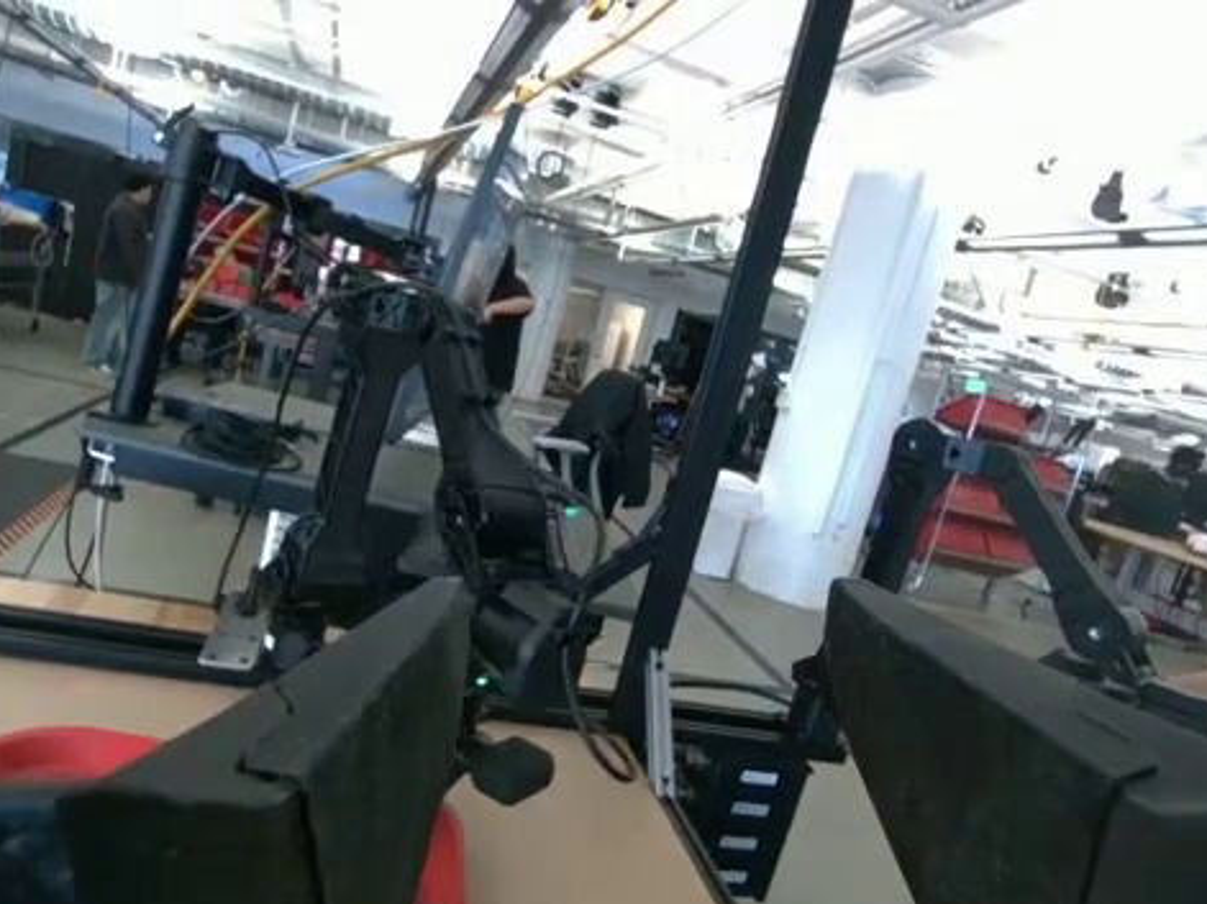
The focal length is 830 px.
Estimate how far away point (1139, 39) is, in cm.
341.9
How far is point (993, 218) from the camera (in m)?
5.276
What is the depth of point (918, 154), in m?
4.068
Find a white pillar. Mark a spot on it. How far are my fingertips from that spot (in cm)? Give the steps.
Where the fingertips would meet: at (650, 614), depth ≈ 11.0 cm
White pillar: at (893, 231), depth ≈ 409.3 cm
Forward = object depth - fingertip depth = 409.3 - 11.0 = 398.3 cm
Right of the fingertips ≈ 157.1 cm
Down from the fingertips ≈ -119.8 cm
Distance = √(forward² + right² + down²) = √(398.3² + 157.1² + (-119.8)²) = 444.6 cm
